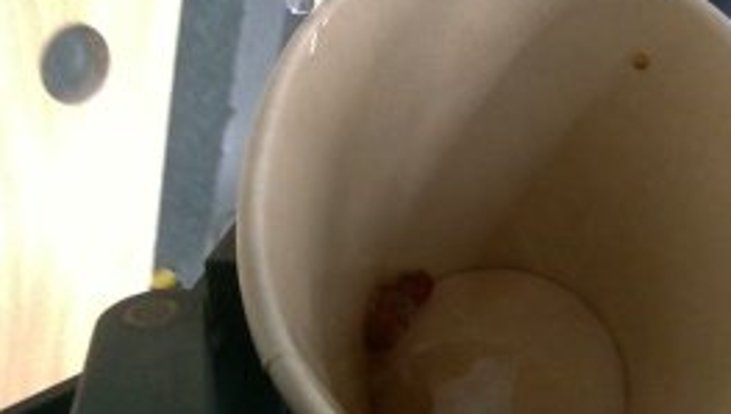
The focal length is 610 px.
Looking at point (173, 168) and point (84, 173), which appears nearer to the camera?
point (84, 173)

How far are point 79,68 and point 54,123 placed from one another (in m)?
0.037

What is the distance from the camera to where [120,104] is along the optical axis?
431 mm

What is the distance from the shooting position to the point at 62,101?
0.389 meters

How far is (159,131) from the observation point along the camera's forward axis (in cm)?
47.3

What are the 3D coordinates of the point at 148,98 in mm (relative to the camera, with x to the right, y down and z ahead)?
(-153, -79, 453)

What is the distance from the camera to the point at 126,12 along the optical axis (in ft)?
1.345

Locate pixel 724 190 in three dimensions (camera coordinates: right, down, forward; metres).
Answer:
(0.054, -0.002, 0.085)

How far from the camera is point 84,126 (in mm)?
410

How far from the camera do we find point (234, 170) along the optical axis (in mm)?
1716

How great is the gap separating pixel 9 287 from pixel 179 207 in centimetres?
116.9

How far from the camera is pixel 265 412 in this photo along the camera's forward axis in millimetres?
79

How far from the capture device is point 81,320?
46.6 cm

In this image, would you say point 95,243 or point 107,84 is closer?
point 107,84

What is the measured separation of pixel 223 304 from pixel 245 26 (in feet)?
5.157

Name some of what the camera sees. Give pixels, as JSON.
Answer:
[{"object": "cup", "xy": [532, 212]}]

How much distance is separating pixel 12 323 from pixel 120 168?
0.115 metres
